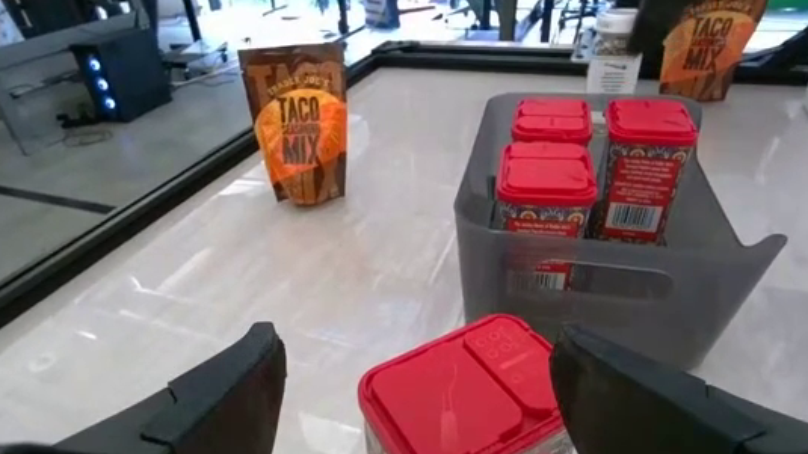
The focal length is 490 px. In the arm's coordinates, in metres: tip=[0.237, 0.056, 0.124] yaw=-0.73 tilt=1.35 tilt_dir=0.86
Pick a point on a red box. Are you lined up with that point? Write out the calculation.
Red box: pixel (470, 418)
Going straight down, the gripper lands at: (420, 452)
Gap right in the picture ≈ 0.015 m
Gap up in the picture ≈ 0.009 m
Picture right, in the arm's axes = (cos(yaw), sin(yaw)) = (cos(-0.73), sin(-0.73)) = (0.745, -0.667)
Picture up, in the arm's axes = (-sin(yaw), cos(yaw)) = (0.667, 0.745)
Move = gap right * picture right + gap up * picture up = 0.015 * (0.745, -0.667) + 0.009 * (0.667, 0.745) = (0.017, -0.003) m
Goal = tip + move = (0.237, 0.056) + (0.017, -0.003) = (0.254, 0.053) m
Distance to move = sqrt(0.017^2 + (-0.003)^2) = 0.017 m
Lined up (within 0.02 m)? 0.017 < 0.02, so yes
